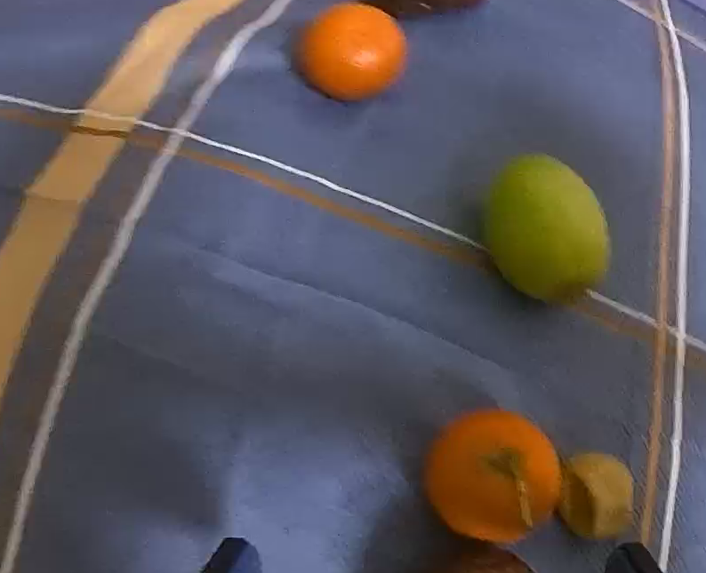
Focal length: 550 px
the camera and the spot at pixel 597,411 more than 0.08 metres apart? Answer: yes
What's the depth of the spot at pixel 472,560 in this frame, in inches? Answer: 4.6 inches
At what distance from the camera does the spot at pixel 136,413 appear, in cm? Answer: 14.5 centimetres
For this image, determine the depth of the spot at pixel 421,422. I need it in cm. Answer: 15.2 centimetres
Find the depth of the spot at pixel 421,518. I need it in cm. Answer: 14.0 centimetres
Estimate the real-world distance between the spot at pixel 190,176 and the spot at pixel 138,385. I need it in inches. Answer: 2.9 inches
